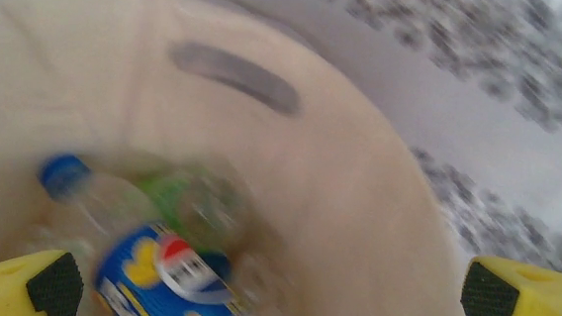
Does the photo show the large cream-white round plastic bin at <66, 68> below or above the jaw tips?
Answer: Above.
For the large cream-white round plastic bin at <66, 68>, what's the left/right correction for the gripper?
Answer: Left by 11.6 centimeters.
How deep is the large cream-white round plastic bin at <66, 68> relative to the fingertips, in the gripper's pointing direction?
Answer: 14.3 centimeters.
